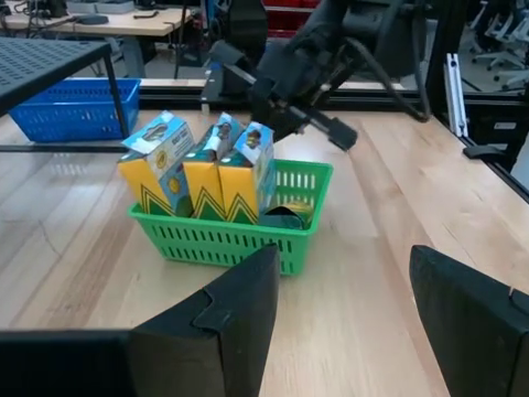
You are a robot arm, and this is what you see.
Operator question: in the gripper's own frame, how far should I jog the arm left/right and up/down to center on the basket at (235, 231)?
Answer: Move the gripper 72 mm to the left and 59 mm down.
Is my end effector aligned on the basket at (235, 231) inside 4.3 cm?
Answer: No.
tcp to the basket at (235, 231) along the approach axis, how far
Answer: Still 154 mm.
